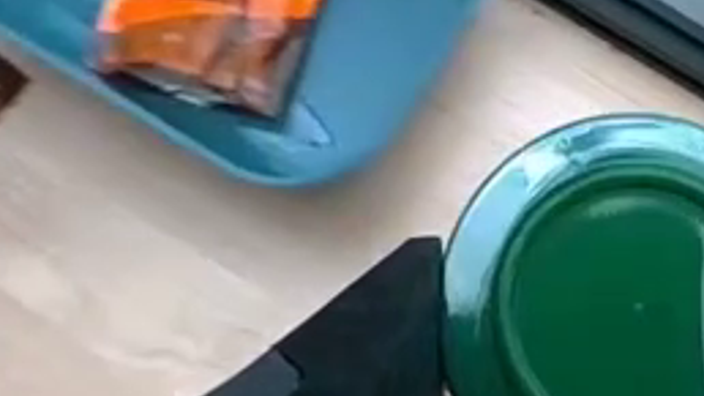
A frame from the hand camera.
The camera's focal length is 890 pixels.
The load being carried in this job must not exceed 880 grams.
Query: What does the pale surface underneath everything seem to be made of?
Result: It looks like light wood or a wood-effect material.
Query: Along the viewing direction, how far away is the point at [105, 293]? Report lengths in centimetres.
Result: 35.0 cm
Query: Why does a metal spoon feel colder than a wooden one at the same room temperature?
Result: Metal conducts heat away from your hand faster than wood does.
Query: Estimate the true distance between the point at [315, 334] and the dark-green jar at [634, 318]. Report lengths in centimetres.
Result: 3.4 cm
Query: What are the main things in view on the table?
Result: Blue tray, orange packet, round green object
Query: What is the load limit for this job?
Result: 880 grams
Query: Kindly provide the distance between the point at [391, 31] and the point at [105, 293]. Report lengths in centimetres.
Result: 14.4 cm
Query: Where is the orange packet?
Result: In the blue tray
